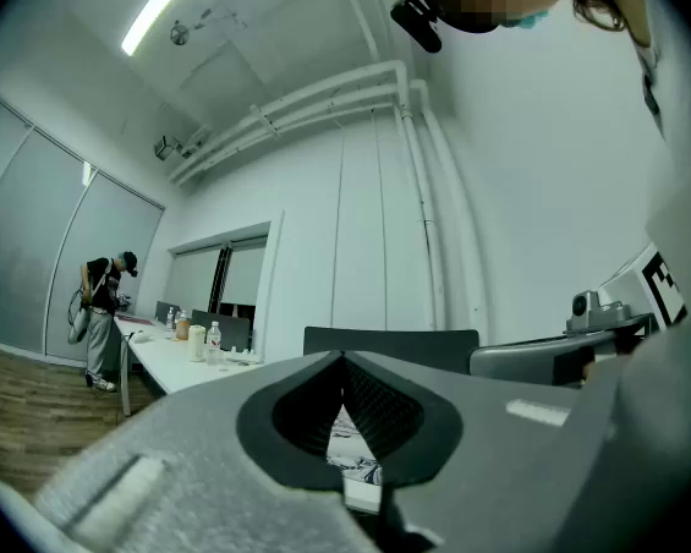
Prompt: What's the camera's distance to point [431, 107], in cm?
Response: 119

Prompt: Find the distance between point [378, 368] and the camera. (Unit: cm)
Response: 9

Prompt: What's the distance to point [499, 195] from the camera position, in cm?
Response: 82

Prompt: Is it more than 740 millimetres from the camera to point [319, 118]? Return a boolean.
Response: True

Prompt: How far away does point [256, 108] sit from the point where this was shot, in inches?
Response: 46

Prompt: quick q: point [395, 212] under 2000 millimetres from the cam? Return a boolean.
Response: True

